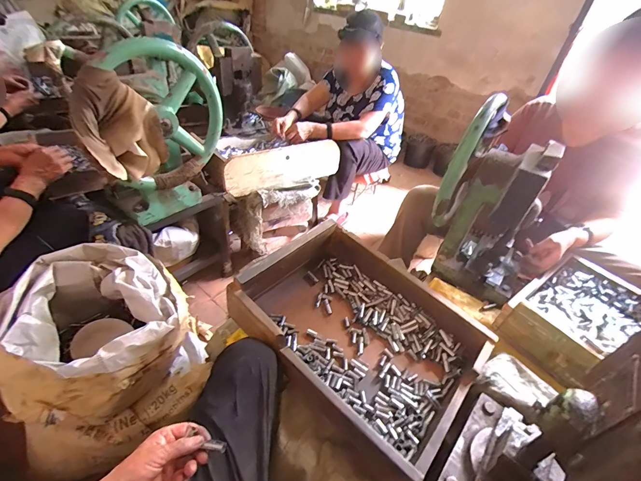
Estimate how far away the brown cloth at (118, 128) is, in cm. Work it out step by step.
Edges: (74, 79), (166, 161)
True size: about 27.8 cm
Size in the image = sqrt((166 - 74)^2 + (161 - 79)^2) = 123 px
Focal length: about 320 px
Distance = focal length * true size / size in the image = 320 * 27.8 / 123 = 72.3 cm
